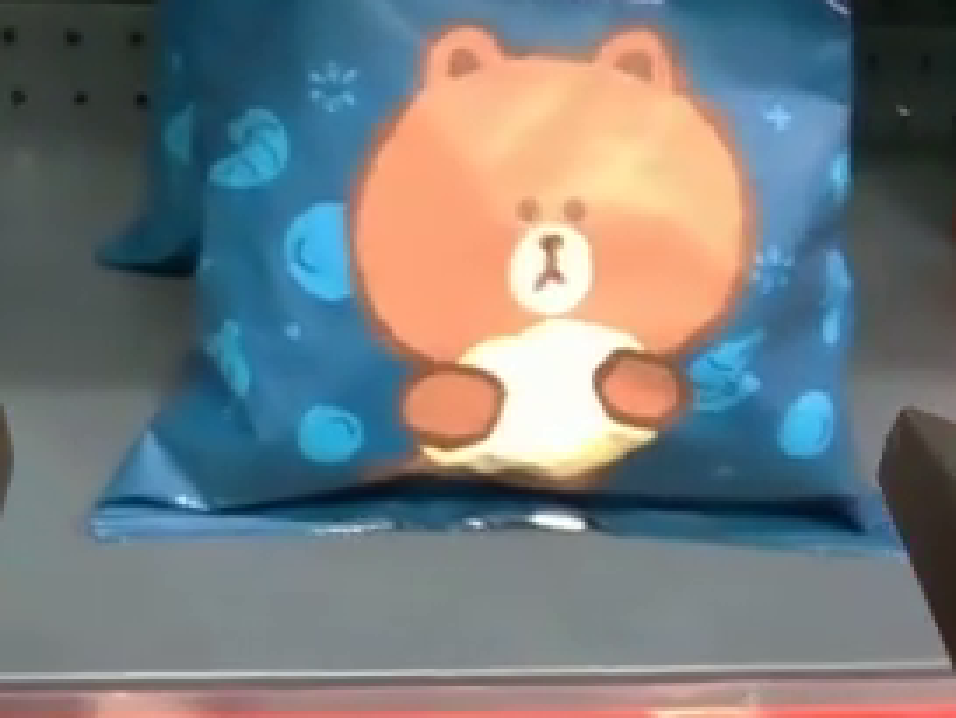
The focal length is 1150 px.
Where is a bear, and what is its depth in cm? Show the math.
Position in the image: (555, 215)
Edges: (548, 485), (556, 58)
Size in the image = sqrt((556 - 548)**2 + (485 - 58)**2) = 427 px
Physical size ~ 9.2 cm
Distance = focal length * physical size / size in the image = 1150 * 9.2 / 427 = 24.8 cm
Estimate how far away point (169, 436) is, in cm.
27.4
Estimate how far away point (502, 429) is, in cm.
25.1
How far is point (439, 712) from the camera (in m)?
0.246
